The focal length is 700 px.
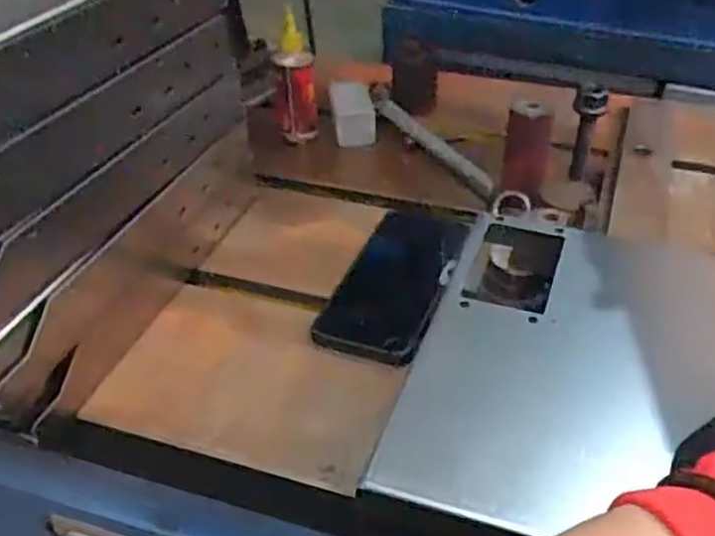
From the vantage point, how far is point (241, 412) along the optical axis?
0.477m

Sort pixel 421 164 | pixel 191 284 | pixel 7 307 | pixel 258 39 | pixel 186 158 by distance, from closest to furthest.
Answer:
pixel 7 307, pixel 186 158, pixel 191 284, pixel 421 164, pixel 258 39

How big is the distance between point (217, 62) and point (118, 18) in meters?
0.094

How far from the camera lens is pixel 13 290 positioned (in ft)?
1.376

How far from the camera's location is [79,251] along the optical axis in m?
0.462

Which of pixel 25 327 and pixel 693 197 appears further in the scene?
pixel 693 197

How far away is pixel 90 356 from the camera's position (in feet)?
1.595

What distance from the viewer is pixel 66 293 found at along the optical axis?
17.91 inches

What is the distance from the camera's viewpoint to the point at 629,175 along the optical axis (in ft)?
1.778

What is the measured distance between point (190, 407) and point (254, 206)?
234 millimetres

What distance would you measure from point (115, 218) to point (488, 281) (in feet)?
0.836

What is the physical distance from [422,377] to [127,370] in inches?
10.36

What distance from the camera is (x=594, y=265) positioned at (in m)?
0.380

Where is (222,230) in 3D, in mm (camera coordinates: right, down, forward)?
(-118, -33, 630)

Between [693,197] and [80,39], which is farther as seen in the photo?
[693,197]

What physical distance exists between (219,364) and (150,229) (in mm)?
111

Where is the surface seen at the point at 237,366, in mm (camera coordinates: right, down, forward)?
(-84, 70, 503)

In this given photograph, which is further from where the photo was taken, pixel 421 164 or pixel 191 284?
pixel 421 164

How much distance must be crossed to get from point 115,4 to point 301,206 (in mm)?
269

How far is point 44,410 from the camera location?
1.503 feet

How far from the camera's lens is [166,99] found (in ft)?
1.689

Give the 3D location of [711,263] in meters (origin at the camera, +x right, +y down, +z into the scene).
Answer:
(0.198, -0.002, 0.382)

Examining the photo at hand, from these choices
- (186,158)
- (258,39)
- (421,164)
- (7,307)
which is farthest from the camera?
(258,39)
